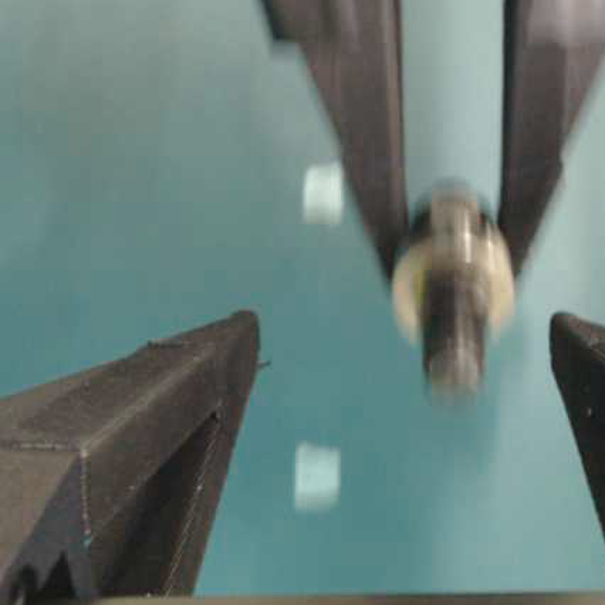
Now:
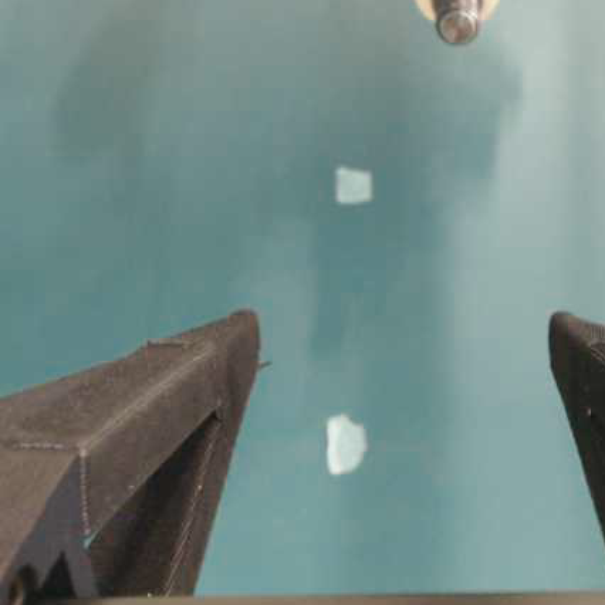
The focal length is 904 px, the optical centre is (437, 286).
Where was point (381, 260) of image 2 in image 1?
[349, 583]
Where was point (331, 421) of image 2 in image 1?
out of view
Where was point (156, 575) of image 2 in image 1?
on the gripper
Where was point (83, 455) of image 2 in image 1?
on the gripper
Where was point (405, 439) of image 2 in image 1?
out of view
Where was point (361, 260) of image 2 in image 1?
[323, 583]
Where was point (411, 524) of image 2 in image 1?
out of view
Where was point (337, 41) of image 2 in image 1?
[299, 273]
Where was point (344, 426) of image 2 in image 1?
out of view
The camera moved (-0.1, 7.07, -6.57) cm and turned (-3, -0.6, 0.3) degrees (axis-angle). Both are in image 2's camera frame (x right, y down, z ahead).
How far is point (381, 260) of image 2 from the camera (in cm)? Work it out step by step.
In image 1: (349, 583)
Lens distortion: small
Without the rotation = (349, 583) rotated by (3, 0.6, -0.3) degrees = (361, 532)
Shift in y = 532 - 260 = 272 px
Pixels from centre = 532 - 286 = 246 px
Depth = (focal length · move down - pixels from centre · move ahead) / shift = (904 · 7.07 - 246 · (-6.57)) / 272 = (6391.28 - (-1616.22)) / 272 = 8007.5 / 272 = 29.4 cm
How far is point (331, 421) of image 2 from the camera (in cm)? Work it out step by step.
In image 1: out of view, so can't triangulate
Depth by eye ≈ 27.4 cm
